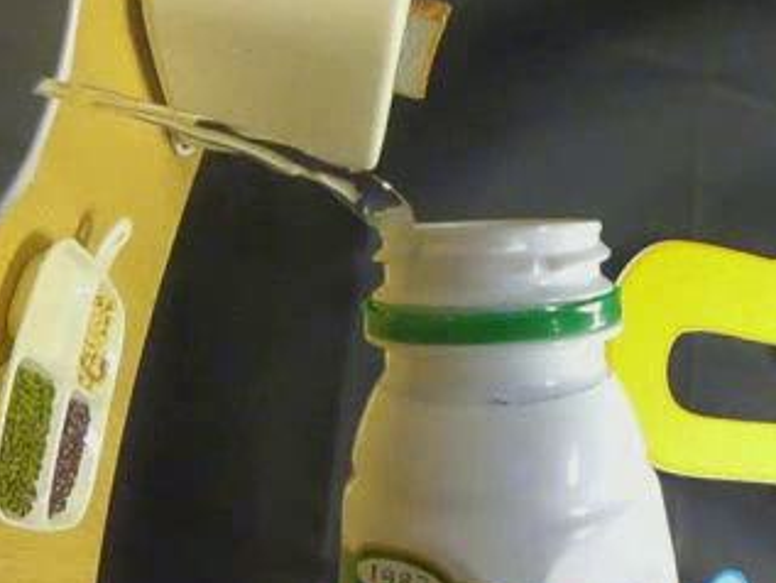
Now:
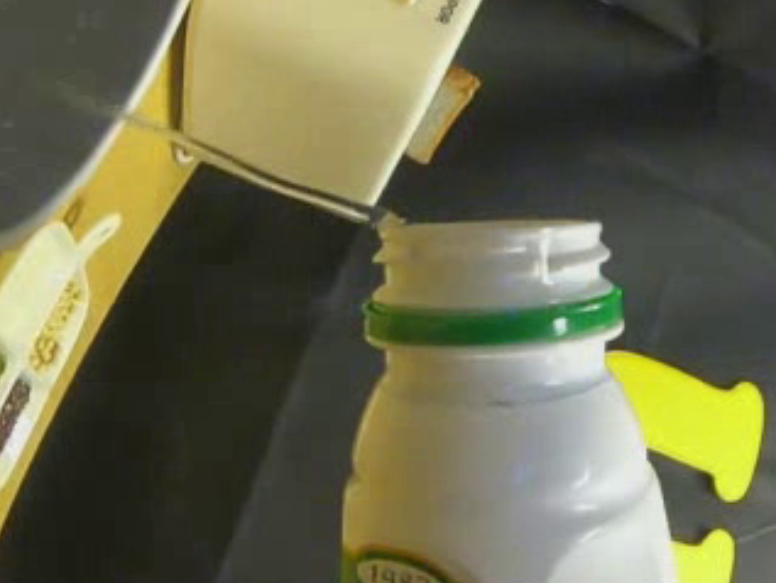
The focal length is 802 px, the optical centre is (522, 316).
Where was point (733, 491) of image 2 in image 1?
out of view
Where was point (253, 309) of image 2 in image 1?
[296, 278]
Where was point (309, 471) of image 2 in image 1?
hidden
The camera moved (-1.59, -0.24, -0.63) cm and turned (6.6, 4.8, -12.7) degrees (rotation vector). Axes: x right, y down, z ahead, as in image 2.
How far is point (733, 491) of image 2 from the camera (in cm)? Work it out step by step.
In image 1: out of view, so can't triangulate
Depth by eye ≈ 81.3 cm
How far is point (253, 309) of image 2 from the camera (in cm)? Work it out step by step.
In image 1: (296, 278)
Lens distortion: too large to triangulate
Depth by eye ≈ 68.8 cm
